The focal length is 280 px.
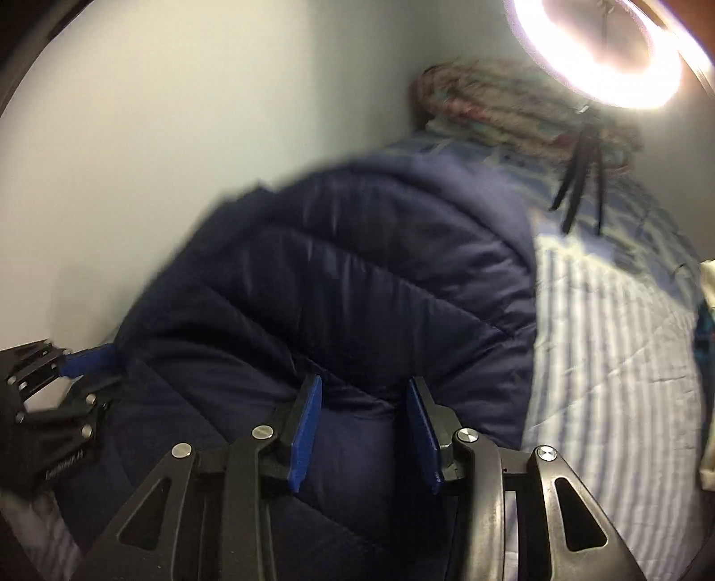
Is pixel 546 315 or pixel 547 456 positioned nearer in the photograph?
pixel 547 456

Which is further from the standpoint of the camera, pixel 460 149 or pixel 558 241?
pixel 460 149

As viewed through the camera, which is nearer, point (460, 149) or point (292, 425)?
point (292, 425)

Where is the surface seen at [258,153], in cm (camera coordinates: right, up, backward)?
(-17.1, 27.3, -39.8)

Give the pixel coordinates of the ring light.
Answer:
(599, 48)

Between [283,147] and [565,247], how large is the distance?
49.8 centimetres

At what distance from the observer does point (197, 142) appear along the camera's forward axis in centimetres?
28.5

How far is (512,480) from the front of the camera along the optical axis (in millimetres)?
65

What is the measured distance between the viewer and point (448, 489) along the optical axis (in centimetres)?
6.7

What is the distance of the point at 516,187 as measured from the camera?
1.240 ft

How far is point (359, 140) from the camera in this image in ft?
2.166

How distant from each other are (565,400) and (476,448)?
143mm

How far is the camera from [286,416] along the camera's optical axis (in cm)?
9.8

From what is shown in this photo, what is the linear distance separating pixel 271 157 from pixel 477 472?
0.524 meters

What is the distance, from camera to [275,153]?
43.1cm

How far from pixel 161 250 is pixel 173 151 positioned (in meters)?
0.138

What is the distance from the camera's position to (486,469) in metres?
0.061

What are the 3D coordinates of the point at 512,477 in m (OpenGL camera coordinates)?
(0.049, -0.053, -0.065)
